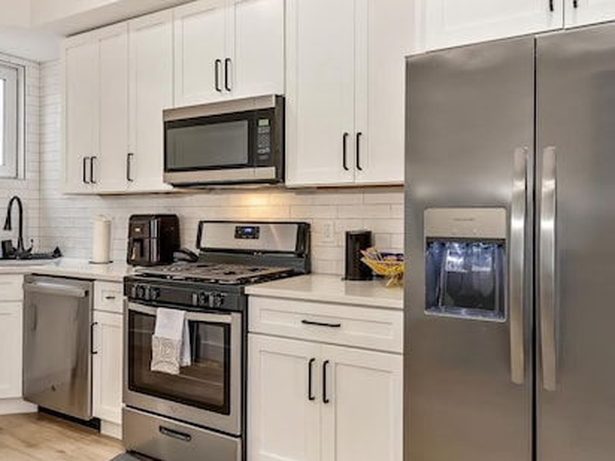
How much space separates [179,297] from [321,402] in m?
0.84

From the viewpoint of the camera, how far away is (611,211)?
1649mm

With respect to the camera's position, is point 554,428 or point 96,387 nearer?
point 554,428

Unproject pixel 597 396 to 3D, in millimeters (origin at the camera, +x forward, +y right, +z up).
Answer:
(1685, 871, -496)

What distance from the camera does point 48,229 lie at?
13.9 feet

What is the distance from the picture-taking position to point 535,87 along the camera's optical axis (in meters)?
1.76

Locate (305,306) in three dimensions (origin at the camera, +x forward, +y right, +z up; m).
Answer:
(2.32, -0.01, -0.32)

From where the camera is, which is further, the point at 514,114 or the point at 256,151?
the point at 256,151

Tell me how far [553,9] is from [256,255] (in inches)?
76.3

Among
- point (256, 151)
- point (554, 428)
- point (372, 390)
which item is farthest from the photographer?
point (256, 151)

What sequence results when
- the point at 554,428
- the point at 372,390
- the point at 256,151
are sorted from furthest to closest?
the point at 256,151 → the point at 372,390 → the point at 554,428

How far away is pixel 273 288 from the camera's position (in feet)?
7.99

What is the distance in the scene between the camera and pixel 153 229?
335 centimetres

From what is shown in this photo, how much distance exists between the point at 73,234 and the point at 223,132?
6.13ft

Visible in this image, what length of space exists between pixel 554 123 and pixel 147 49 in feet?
7.94

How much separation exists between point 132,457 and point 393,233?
69.2 inches

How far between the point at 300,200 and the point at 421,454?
1530mm

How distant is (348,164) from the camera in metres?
2.58

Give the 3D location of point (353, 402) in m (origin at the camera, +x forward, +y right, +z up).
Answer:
(2.22, 0.18, -0.69)

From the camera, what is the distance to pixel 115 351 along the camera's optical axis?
296cm

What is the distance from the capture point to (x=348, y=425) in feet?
7.33

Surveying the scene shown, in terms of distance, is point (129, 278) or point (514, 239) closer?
point (514, 239)

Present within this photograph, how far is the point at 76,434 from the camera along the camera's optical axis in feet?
10.1
